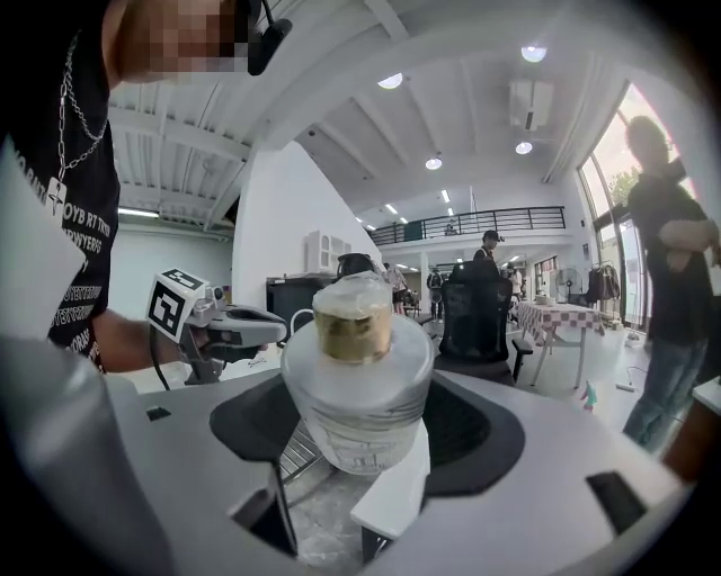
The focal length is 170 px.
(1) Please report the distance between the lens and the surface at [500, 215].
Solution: 4.61m.
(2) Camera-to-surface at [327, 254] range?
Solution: 2.87m.
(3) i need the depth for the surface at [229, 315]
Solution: 0.20m.
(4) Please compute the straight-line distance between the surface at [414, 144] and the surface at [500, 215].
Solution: 3.90m.
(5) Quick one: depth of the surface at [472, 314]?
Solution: 1.09m.
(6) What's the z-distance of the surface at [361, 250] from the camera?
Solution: 4.18m.
